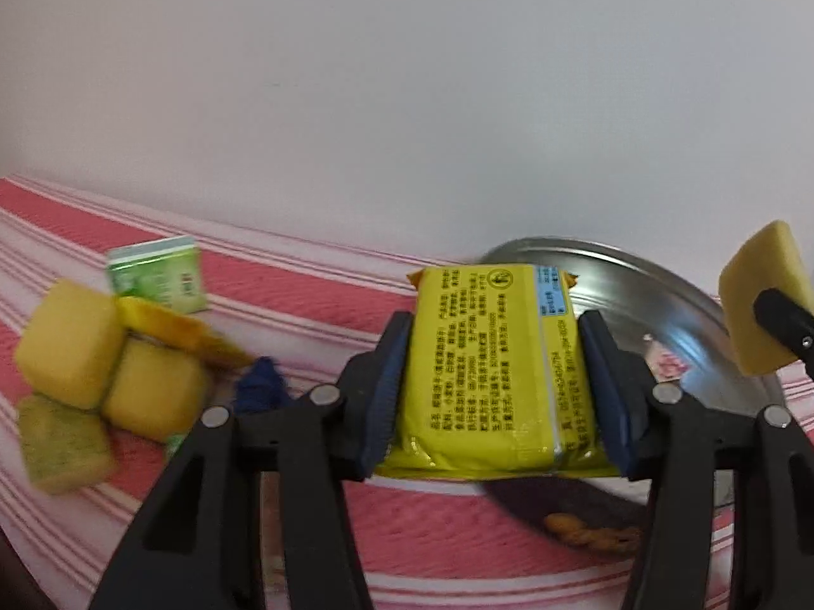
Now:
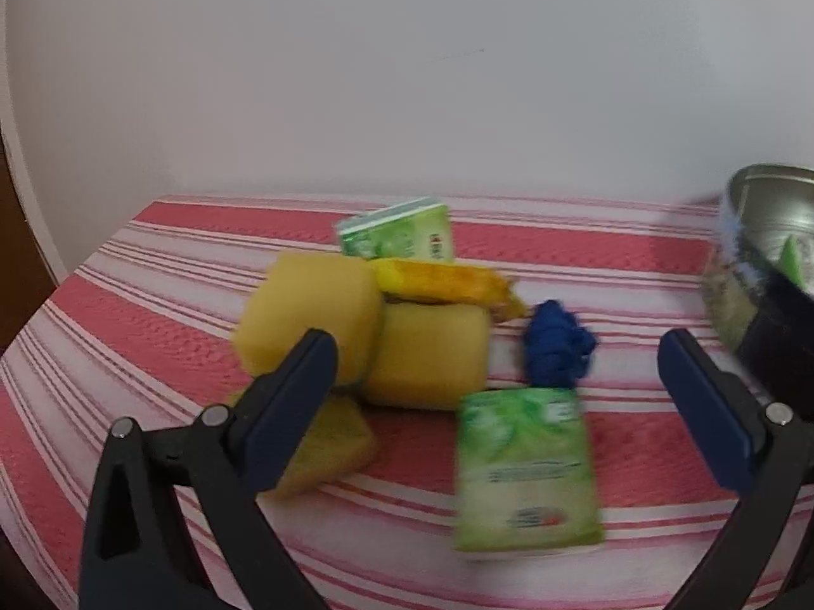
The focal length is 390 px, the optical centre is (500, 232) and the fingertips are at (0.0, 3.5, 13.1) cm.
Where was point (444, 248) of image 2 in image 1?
[194, 287]
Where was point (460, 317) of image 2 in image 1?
[178, 364]
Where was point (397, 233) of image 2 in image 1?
[154, 269]
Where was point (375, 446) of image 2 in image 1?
[116, 463]
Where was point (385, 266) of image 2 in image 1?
[129, 304]
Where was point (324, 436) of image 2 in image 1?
[76, 447]
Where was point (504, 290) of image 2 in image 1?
[213, 346]
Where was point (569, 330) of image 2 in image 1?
[270, 392]
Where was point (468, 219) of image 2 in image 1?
[237, 254]
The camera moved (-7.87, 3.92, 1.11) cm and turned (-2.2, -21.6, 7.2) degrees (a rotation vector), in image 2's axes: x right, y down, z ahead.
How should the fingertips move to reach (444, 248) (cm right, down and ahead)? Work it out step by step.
Match in image 1: (194, 287)
Lens distortion: too large to triangulate
Estimated depth ≈ 24.9 cm
Right of the camera = (x - centre x) * depth / focal length = (444 - 500) * 24.9 / 390 = -3.6 cm
Down from the camera = (y - centre y) * depth / focal length = (248 - 232) * 24.9 / 390 = 1.0 cm
From the fingertips = (right, down, depth) - fingertips = (-3.6, 1.0, 24.9) - (0.0, 3.5, 13.1) = (-3.6, -2.5, 11.8) cm
Is that point where the fingertips would close? no
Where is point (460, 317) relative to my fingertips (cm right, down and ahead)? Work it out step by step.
Match in image 1: (178, 364)
Lens distortion: too large to triangulate
Estimated depth ≈ 19.3 cm
Right of the camera = (x - centre x) * depth / focal length = (460 - 500) * 19.3 / 390 = -2.0 cm
Down from the camera = (y - centre y) * depth / focal length = (317 - 232) * 19.3 / 390 = 4.2 cm
From the fingertips = (right, down, depth) - fingertips = (-2.0, 4.2, 19.3) - (0.0, 3.5, 13.1) = (-2.0, 0.7, 6.2) cm
Is that point where the fingertips would close? no
